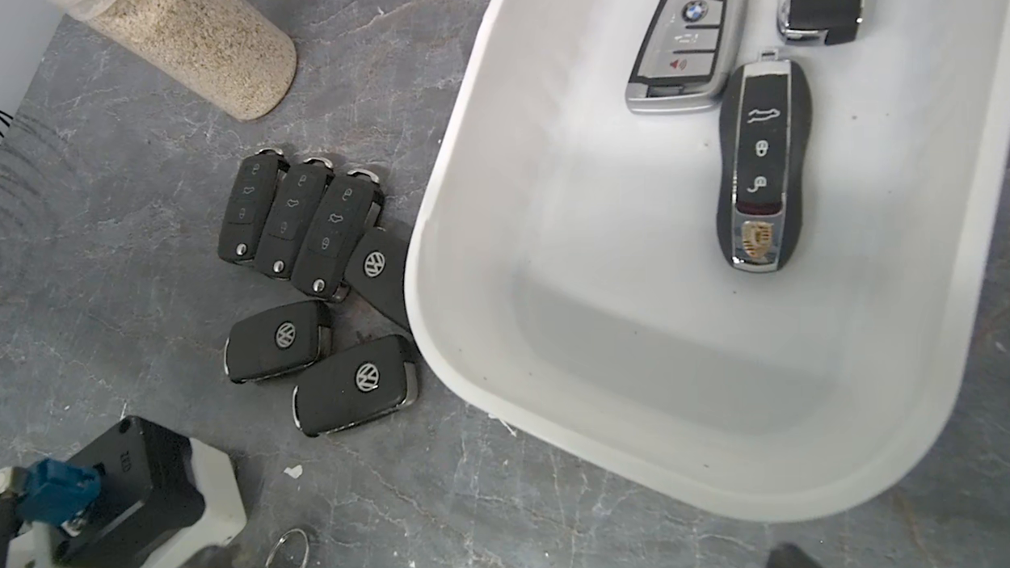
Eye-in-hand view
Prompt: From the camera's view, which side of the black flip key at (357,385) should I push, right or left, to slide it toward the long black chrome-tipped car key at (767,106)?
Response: left

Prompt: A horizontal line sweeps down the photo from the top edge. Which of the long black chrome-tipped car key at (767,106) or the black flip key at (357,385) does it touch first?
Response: the long black chrome-tipped car key

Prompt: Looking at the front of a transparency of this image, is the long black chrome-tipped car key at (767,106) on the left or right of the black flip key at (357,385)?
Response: right

